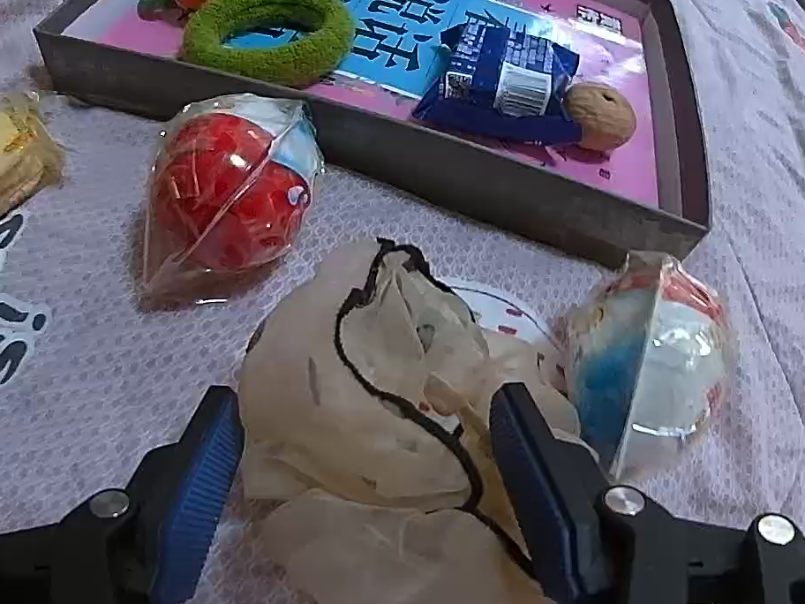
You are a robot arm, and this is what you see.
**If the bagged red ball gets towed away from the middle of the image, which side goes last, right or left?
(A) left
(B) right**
(B) right

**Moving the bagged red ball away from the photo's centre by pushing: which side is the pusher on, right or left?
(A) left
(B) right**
(B) right

